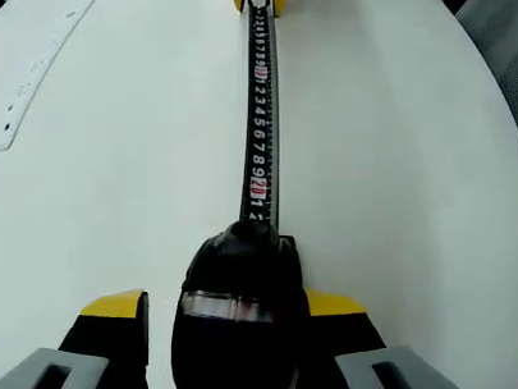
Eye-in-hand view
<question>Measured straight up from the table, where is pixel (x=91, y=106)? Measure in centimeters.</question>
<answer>0.0 centimeters</answer>
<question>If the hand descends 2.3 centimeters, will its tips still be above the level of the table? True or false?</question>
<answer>True</answer>
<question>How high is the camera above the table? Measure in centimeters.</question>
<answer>17.0 centimeters</answer>
